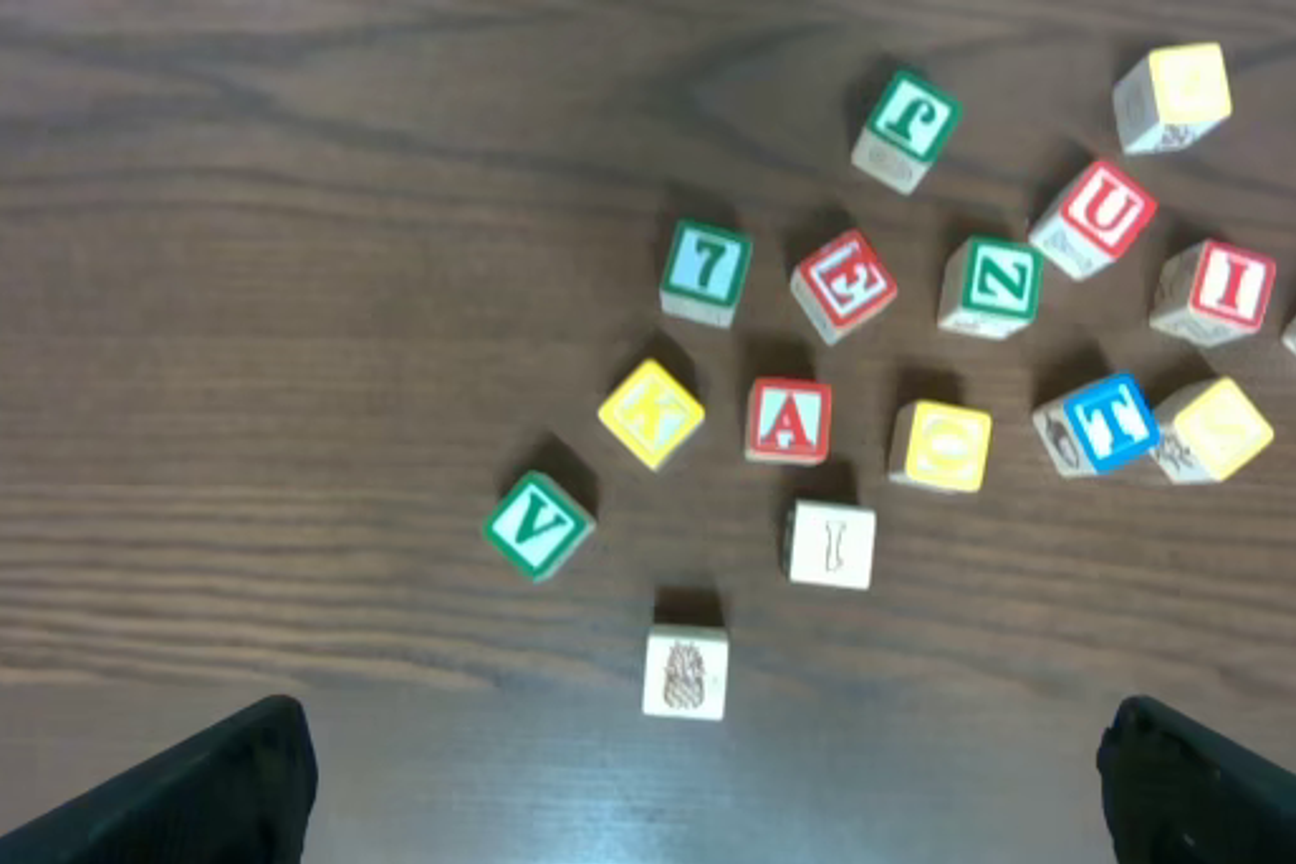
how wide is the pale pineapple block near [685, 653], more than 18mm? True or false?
True.
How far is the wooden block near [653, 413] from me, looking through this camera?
It's about 31.1cm away.
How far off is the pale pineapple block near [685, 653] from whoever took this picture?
Around 30.6cm.
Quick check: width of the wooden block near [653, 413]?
About 3.2cm across.
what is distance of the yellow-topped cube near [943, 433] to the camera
Around 31.3cm.
